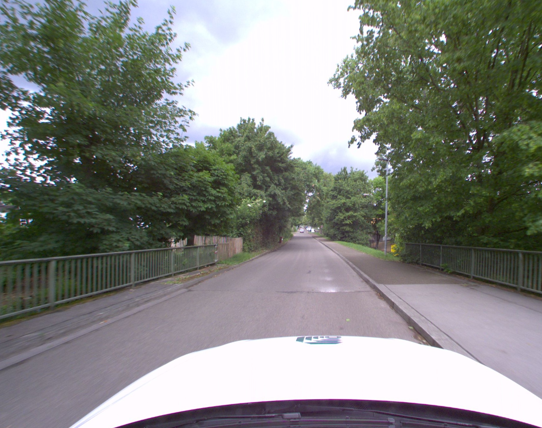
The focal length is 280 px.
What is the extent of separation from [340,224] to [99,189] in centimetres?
3801

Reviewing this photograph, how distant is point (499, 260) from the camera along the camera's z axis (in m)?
6.34

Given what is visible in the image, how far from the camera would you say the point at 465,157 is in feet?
25.2

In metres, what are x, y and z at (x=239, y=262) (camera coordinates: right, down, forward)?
(-1.53, 2.55, 14.85)

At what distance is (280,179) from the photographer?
24045 millimetres

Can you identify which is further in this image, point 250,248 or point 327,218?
point 327,218

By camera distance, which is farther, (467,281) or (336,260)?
(336,260)

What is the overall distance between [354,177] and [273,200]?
23.3 meters

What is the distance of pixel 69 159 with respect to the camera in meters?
9.29

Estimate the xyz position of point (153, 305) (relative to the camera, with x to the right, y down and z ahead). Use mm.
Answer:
(-2514, 2012, 6465)

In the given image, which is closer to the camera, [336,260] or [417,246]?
[417,246]

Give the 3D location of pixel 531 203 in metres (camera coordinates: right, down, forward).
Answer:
(5.90, -0.25, 5.45)

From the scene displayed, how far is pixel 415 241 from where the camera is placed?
1287cm

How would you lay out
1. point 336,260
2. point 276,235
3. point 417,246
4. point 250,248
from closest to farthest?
1. point 417,246
2. point 336,260
3. point 250,248
4. point 276,235

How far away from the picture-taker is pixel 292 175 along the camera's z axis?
80.6 ft

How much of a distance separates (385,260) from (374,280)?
694 centimetres

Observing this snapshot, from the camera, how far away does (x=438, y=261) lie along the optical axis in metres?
9.85

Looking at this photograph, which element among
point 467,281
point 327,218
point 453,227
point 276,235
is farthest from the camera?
point 327,218

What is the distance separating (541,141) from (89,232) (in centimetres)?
1223

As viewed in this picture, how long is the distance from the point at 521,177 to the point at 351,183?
37.5m

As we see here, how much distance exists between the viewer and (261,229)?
24.1m

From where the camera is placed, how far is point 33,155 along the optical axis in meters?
9.33

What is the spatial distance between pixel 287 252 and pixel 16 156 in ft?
59.3
